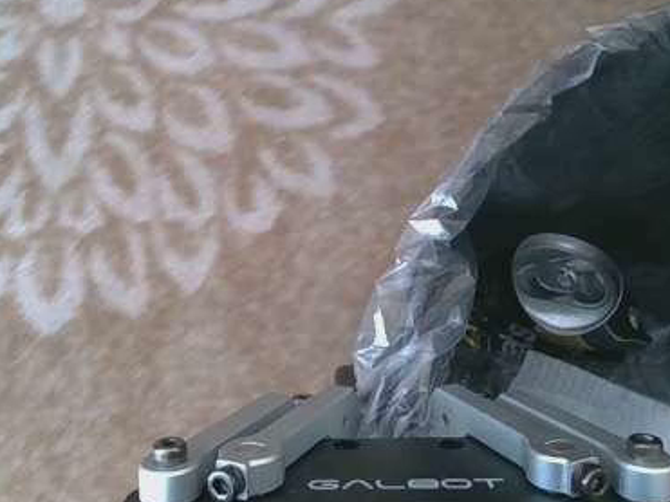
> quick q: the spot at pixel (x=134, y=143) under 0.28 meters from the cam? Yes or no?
No.
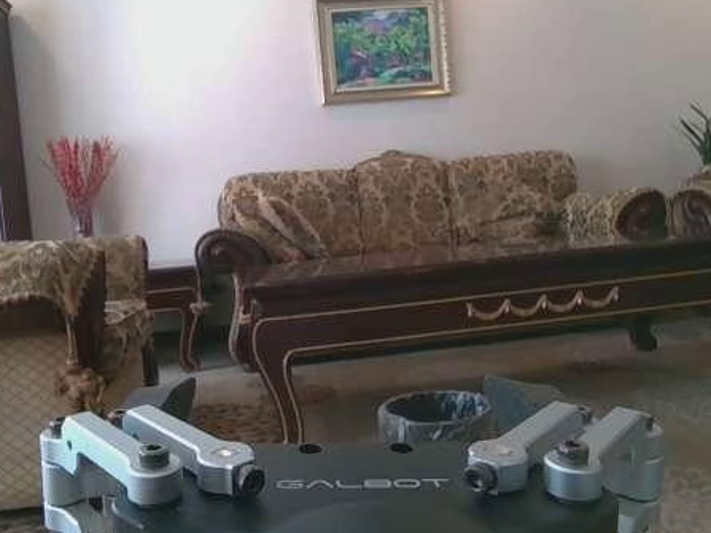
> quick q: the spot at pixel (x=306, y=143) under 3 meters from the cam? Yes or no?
No.
